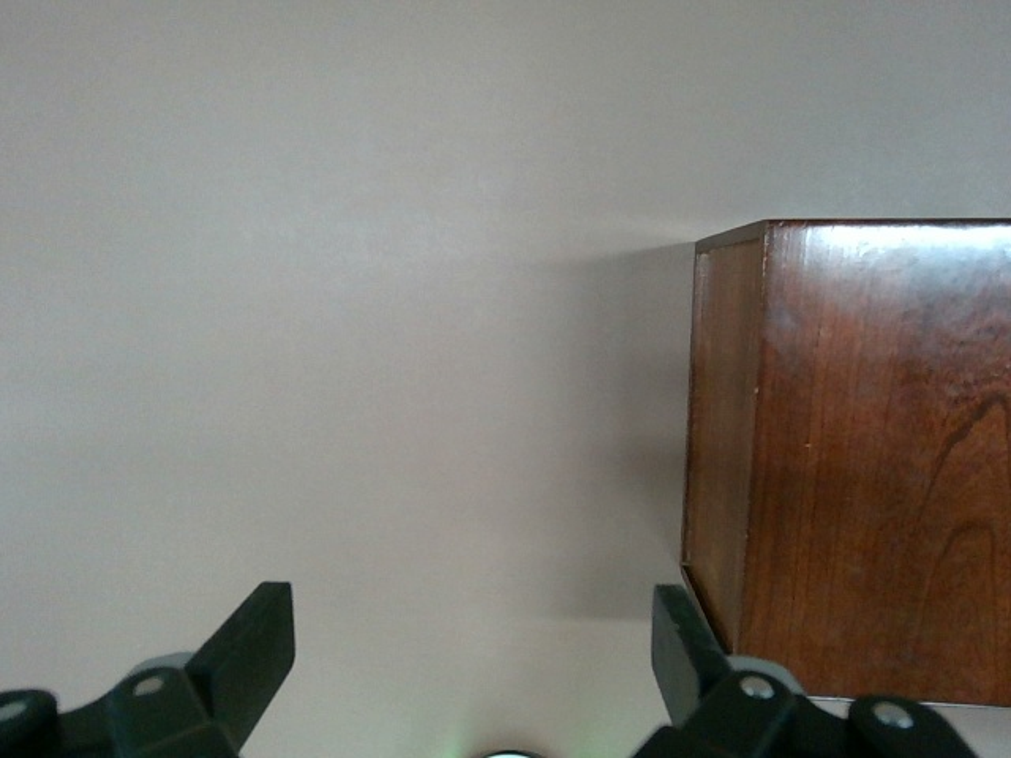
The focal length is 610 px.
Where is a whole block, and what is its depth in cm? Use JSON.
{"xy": [847, 548], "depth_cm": 43.1}
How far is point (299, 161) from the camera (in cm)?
63.4
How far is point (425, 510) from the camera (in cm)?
68.4
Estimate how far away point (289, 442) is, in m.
0.685
